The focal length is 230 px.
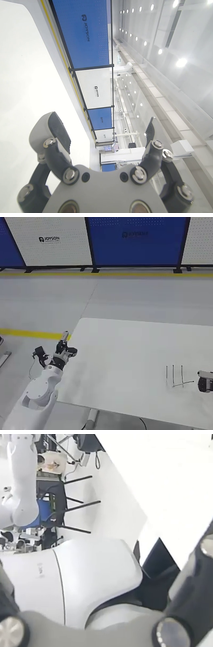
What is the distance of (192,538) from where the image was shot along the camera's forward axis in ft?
0.83

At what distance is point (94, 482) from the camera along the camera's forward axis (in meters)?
2.73

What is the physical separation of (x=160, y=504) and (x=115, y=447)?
0.651ft

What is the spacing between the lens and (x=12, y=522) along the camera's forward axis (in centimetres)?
71.9

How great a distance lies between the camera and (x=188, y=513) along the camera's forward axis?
0.25 metres

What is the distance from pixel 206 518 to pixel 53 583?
364 millimetres

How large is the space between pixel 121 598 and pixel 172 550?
0.956ft

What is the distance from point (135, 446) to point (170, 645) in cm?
34.7

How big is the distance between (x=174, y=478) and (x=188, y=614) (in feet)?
0.76

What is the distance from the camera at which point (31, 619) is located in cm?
6.8

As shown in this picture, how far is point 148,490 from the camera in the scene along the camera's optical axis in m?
0.33

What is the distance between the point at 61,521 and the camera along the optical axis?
9.877 feet

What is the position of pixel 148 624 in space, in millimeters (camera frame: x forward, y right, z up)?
(68, 12, -22)

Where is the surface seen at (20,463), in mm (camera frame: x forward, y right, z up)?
(577, -244, 221)

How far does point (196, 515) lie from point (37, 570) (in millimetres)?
376

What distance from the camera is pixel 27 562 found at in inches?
20.26

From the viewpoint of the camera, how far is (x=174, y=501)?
274mm

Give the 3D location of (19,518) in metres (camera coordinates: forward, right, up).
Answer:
(0.723, -0.290, 0.079)
